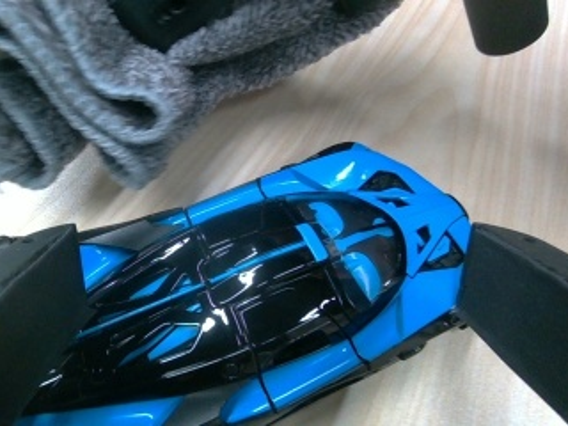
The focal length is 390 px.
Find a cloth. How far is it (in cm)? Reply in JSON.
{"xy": [43, 80], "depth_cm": 10.4}
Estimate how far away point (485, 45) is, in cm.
15.7
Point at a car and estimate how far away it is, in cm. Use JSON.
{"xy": [267, 290], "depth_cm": 9.6}
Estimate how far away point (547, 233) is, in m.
0.144
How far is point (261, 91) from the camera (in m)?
0.184
